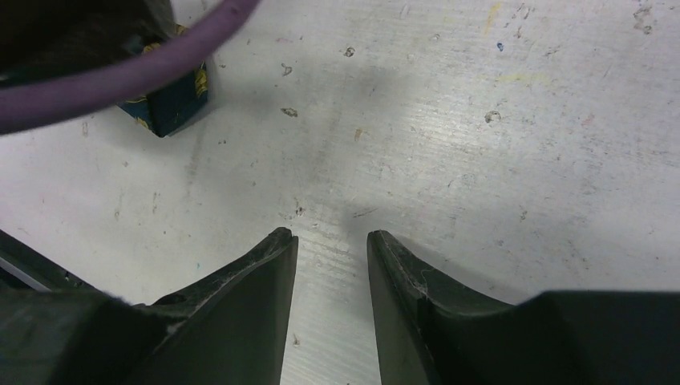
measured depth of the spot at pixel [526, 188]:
14.8 centimetres
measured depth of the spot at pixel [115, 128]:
24.5 centimetres
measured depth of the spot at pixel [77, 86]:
6.6 centimetres
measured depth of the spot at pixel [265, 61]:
19.9 centimetres
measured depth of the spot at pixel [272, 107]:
19.7 centimetres
